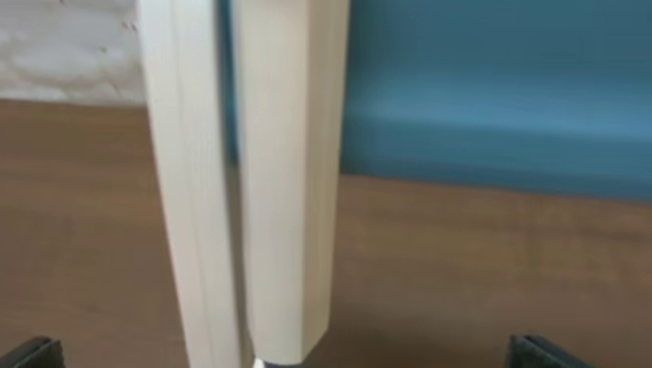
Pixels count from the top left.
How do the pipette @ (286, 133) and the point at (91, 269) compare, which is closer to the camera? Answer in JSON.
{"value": "pipette @ (286, 133)"}
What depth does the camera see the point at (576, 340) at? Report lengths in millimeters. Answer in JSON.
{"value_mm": 345}
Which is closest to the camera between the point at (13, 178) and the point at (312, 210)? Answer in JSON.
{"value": "point at (312, 210)"}
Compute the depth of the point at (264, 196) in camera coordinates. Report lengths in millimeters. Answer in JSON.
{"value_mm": 128}
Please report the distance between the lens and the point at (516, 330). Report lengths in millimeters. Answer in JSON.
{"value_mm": 349}
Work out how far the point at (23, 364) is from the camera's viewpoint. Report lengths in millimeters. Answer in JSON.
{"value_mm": 80}
